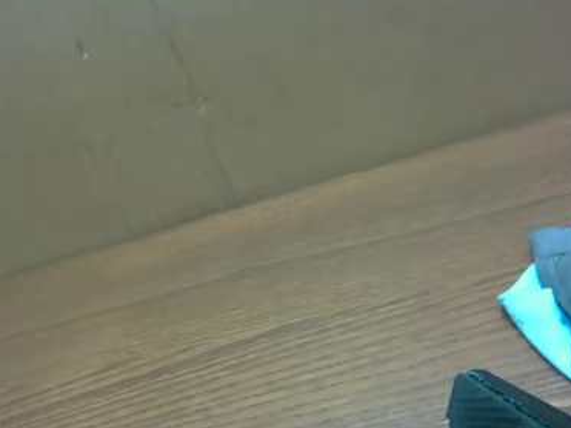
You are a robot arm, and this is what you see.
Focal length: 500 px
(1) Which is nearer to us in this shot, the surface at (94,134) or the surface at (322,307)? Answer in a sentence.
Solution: The surface at (94,134) and the surface at (322,307) differ in depth, and the closer of them is the surface at (322,307).
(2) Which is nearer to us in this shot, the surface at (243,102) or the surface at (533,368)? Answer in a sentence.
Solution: The surface at (243,102) and the surface at (533,368) differ in depth, and the closer of them is the surface at (533,368).
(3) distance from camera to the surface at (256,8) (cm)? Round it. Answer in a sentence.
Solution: Looking through the camera, the surface at (256,8) is about 55 centimetres away.
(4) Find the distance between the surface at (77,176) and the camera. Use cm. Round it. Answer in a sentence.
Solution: The z-distance from the camera to the surface at (77,176) is 62 centimetres.
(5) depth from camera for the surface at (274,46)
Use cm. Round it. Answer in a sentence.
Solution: In camera coordinates, the surface at (274,46) has a depth of 57 centimetres.
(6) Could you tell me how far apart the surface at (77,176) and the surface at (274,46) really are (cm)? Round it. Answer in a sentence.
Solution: The distance from the surface at (77,176) to the surface at (274,46) is 30 centimetres.
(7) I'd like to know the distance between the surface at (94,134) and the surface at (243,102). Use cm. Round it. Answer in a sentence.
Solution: Between the surface at (94,134) and the surface at (243,102), the distance is 19 centimetres.
